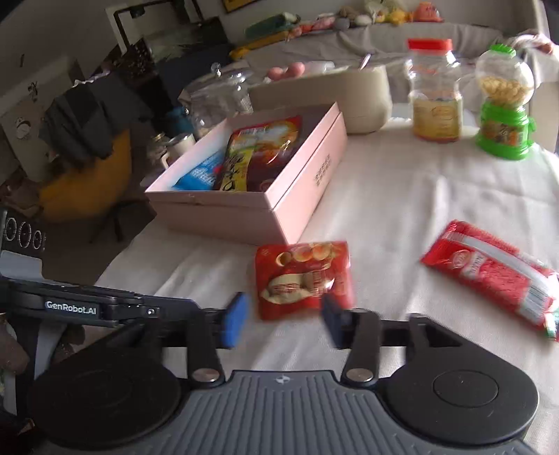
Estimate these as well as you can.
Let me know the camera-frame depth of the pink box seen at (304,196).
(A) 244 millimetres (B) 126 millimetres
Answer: (A) 244 millimetres
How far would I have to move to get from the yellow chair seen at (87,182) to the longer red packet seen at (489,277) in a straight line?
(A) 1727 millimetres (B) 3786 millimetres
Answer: (A) 1727 millimetres
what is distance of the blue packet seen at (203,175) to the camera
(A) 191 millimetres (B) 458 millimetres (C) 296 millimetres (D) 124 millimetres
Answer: (C) 296 millimetres
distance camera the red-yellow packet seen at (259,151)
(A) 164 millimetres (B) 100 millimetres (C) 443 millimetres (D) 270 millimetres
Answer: (D) 270 millimetres
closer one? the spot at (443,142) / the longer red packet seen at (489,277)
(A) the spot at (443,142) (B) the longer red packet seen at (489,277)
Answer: (B) the longer red packet seen at (489,277)
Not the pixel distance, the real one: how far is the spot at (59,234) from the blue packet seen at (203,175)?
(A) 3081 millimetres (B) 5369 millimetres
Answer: (A) 3081 millimetres
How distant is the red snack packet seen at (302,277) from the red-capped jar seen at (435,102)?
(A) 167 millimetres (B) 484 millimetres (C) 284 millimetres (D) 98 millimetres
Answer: (C) 284 millimetres
